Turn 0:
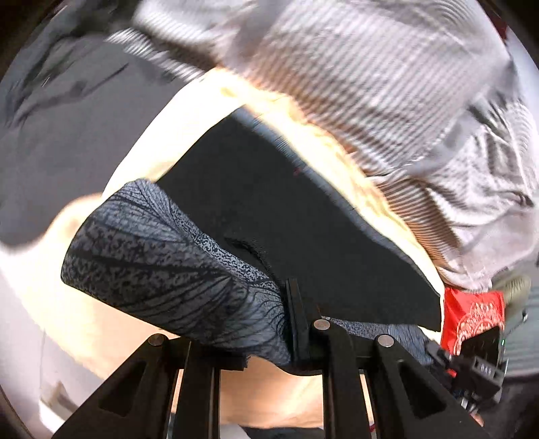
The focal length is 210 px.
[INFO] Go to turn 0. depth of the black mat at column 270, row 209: 10 inches
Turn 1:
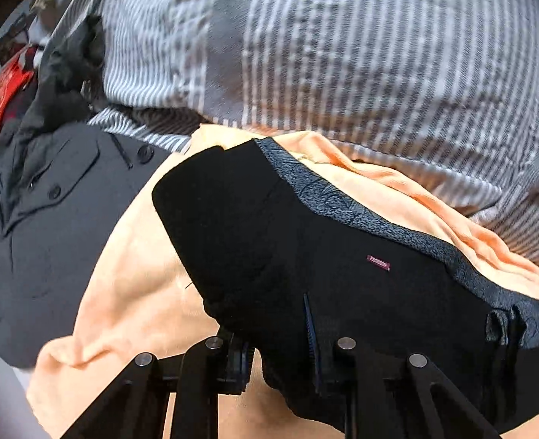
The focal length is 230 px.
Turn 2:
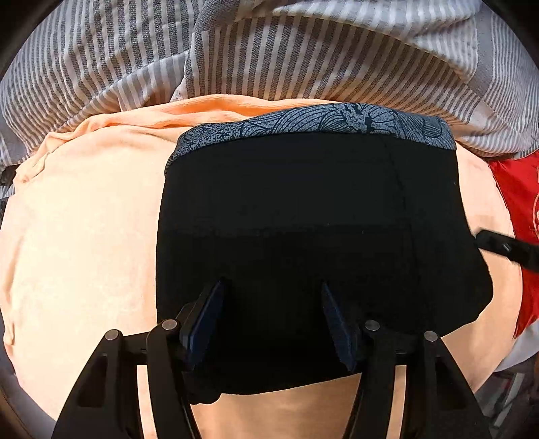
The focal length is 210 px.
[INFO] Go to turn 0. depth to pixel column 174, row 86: 10 inches
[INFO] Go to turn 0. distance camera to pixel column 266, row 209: 10 inches
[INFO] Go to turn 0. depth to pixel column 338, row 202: 13 inches
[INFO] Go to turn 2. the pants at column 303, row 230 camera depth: 5 inches
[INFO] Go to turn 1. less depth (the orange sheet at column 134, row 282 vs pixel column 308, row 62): the orange sheet at column 134, row 282
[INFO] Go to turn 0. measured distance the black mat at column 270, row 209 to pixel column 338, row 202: 6 inches
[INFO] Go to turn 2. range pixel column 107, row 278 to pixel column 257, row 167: 7 inches
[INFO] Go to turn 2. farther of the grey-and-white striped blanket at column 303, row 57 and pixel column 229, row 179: the grey-and-white striped blanket at column 303, row 57
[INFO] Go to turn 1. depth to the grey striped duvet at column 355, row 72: 7 inches
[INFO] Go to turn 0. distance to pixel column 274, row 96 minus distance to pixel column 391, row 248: -4 inches
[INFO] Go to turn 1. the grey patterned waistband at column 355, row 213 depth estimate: 7 inches
